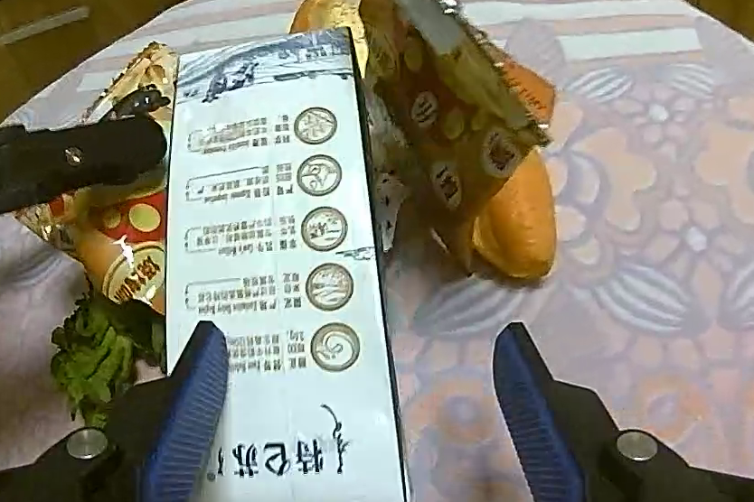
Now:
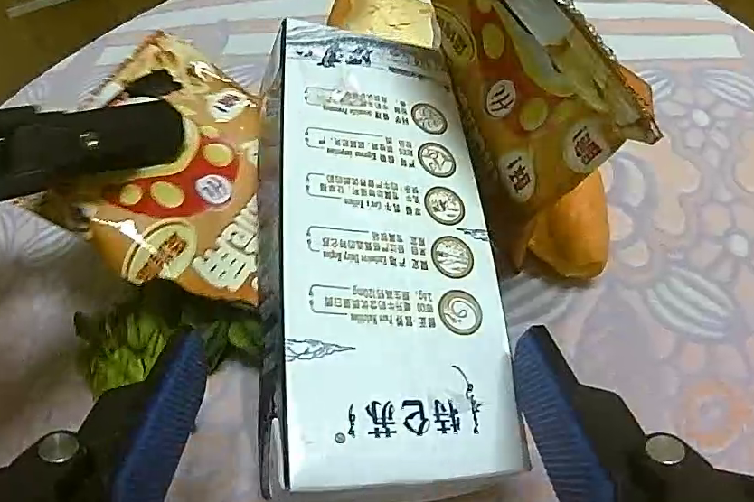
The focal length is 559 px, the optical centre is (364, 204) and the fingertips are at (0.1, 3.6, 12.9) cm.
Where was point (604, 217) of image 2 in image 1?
[550, 217]
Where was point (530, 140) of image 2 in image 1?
[454, 149]
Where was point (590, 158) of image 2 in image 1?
[504, 163]
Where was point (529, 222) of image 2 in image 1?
[466, 226]
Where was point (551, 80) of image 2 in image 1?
[463, 90]
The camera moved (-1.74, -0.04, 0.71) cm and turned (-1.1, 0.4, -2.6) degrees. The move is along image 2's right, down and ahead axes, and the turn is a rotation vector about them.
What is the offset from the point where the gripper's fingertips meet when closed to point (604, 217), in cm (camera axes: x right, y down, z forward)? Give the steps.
Match in image 1: (550, 217)
Lens distortion: too large to triangulate
Depth ≈ 16.3 cm
Right of the camera ≈ 7.5 cm
Down from the camera ≈ 0.4 cm
From the fingertips = (right, down, depth) - fingertips = (7.5, 0.4, 16.3) - (0.1, 3.6, 12.9) = (7.4, -3.2, 3.4) cm
Is that point where the fingertips would close? no
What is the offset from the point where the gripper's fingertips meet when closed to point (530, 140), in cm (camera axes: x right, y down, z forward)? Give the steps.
Match in image 1: (454, 149)
Lens distortion: small
With the camera's turn undone = (454, 149) rotated by (1.1, -0.4, 2.6) degrees = (453, 142)
Parallax in x = 453 - 530 = -77 px
Pixels from centre = 453 - 364 = 89 px
Depth = (focal length · move right - pixels from centre · move ahead) / parallax = (559 · (-1.74) - 89 · 0.71) / (-77) = (-972.66 - 63.19) / (-77) = -1035.85 / (-77) = 13.5 cm
Right of the camera ≈ 4.2 cm
Down from the camera ≈ -1.6 cm
From the fingertips = (right, down, depth) - fingertips = (4.2, -1.6, 13.5) - (0.1, 3.6, 12.9) = (4.1, -5.2, 0.6) cm
Is that point where the fingertips would close? no
